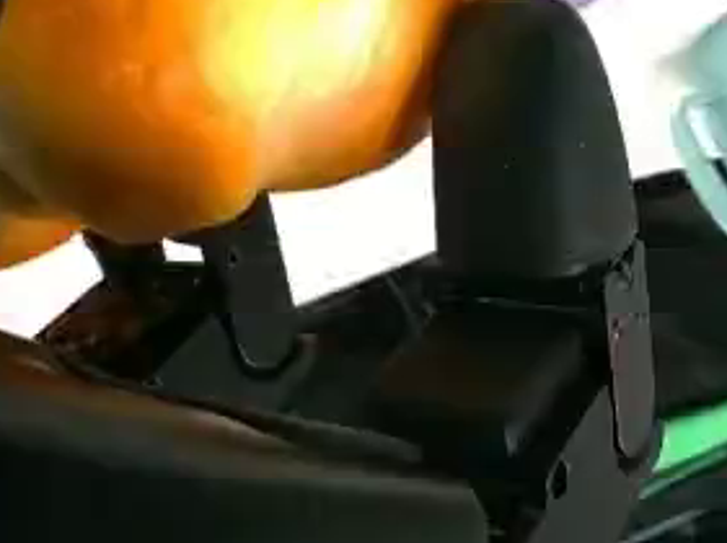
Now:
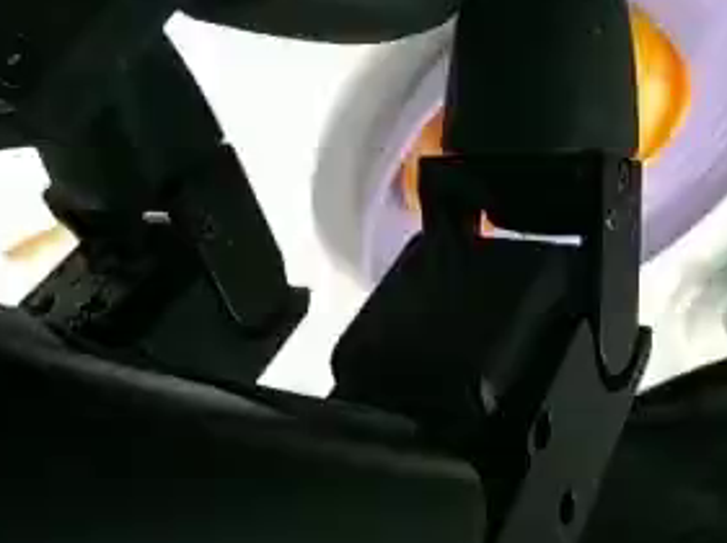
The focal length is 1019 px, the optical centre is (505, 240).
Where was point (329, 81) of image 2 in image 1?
out of view
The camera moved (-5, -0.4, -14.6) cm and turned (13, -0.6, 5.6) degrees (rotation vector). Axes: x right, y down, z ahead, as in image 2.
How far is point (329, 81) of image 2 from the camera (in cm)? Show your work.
Same point in image 1: out of view, so can't triangulate
Estimated depth ≈ 30.6 cm
